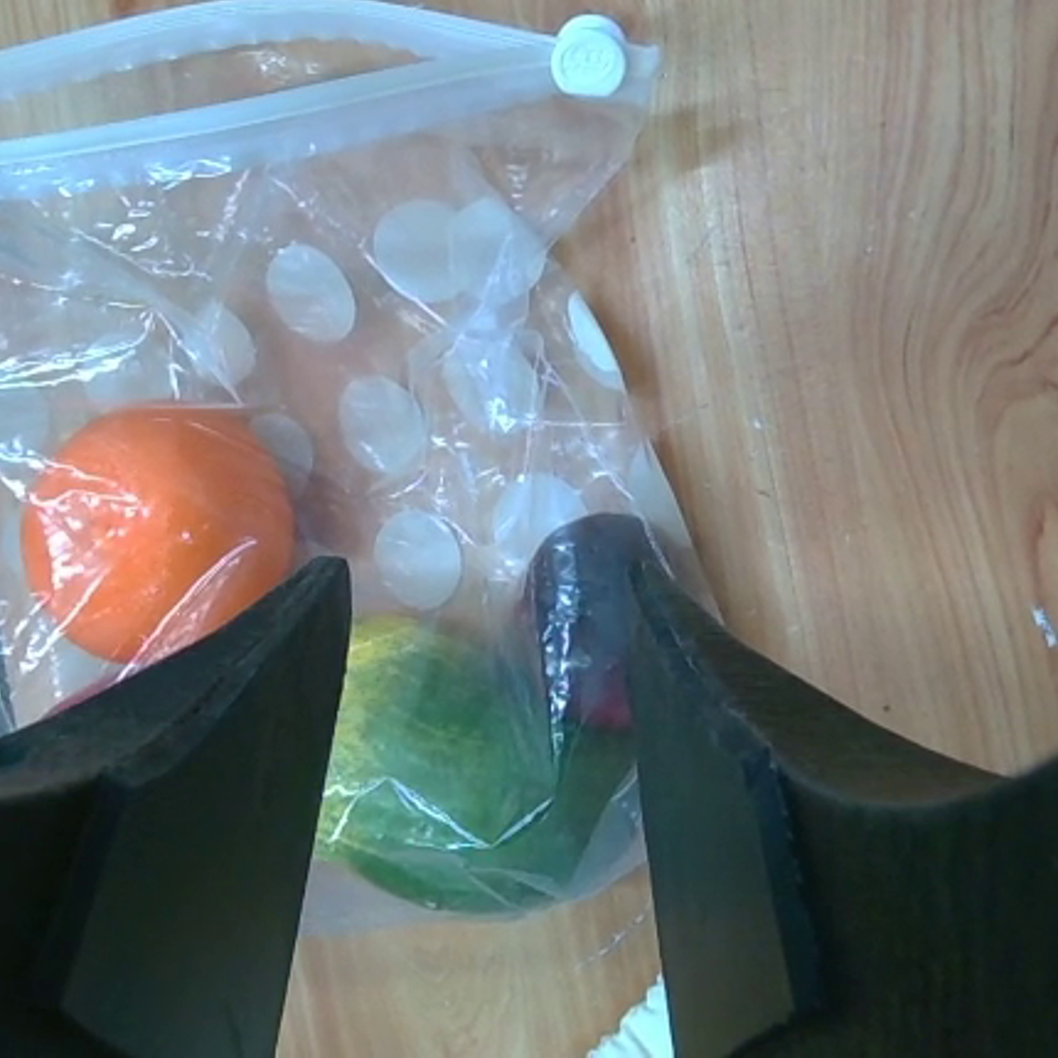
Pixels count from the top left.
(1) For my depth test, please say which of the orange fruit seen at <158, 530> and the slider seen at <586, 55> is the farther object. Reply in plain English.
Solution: Comparing how far the orange fruit seen at <158, 530> and the slider seen at <586, 55> are from the camera, the farther is the orange fruit.
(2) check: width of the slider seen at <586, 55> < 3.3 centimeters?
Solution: Yep
